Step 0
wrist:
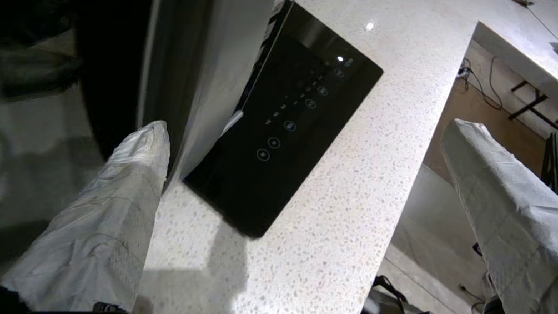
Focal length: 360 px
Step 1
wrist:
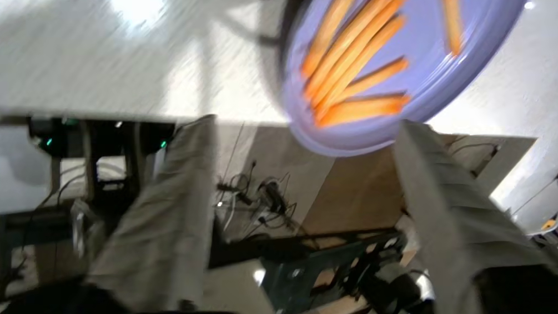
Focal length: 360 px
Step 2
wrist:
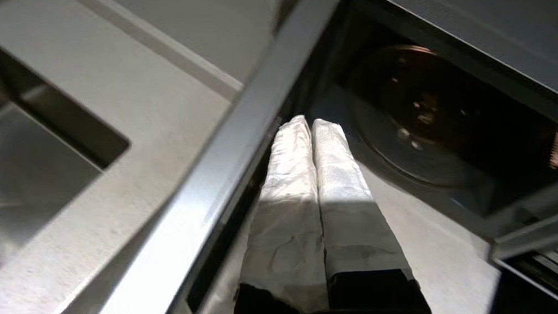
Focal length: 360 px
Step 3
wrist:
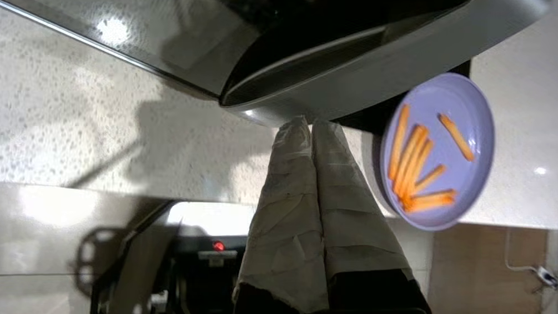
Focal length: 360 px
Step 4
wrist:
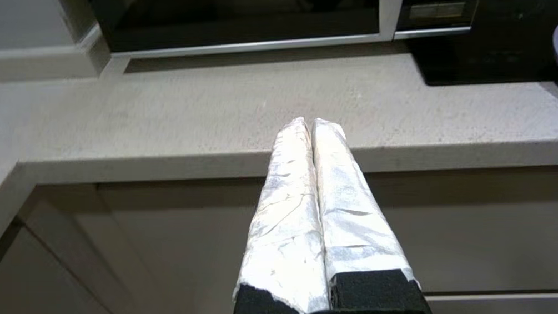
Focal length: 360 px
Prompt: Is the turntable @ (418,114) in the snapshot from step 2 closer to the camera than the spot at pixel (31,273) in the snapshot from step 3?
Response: Yep

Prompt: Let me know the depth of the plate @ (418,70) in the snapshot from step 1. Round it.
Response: 12 inches

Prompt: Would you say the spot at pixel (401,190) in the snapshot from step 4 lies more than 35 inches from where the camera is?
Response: Nope

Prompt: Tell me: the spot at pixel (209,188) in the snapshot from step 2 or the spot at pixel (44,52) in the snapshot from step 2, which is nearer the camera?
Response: The spot at pixel (209,188) in the snapshot from step 2

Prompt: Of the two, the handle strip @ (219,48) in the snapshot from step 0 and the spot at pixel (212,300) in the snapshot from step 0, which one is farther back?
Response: The spot at pixel (212,300) in the snapshot from step 0

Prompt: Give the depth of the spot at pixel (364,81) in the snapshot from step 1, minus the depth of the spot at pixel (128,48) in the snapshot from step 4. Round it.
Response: -8 inches

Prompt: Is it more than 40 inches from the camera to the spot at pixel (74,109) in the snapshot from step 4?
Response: Nope

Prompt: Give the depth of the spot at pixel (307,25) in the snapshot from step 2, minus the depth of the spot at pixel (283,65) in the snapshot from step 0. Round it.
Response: -3 inches

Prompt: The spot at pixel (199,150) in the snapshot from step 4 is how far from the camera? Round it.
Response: 15 inches

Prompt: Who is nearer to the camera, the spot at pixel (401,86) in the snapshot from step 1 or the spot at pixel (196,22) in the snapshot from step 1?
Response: The spot at pixel (196,22) in the snapshot from step 1

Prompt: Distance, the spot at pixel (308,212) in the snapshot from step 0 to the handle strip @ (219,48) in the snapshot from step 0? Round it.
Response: 8 inches

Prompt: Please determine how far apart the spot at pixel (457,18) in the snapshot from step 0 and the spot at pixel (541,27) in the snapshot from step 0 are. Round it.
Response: 12 inches

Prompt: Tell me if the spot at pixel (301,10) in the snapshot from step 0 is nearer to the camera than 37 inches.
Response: Yep

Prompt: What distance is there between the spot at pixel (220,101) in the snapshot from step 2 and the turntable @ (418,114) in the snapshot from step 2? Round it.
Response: 13 inches

